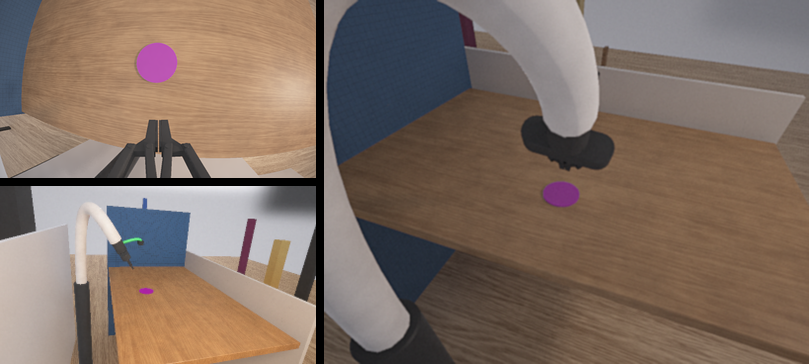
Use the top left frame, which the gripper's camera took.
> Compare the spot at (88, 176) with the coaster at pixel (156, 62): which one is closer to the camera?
The nearer one is the coaster at pixel (156, 62).
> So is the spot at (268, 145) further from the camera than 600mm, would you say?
no
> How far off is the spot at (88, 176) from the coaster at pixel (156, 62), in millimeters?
627mm or so.
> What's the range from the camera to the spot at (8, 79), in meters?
The camera is 0.298m from the spot at (8, 79).
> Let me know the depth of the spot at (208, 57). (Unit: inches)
Roughly 10.9in from the viewpoint.
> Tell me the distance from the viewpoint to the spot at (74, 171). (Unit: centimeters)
About 51.6cm from the camera.
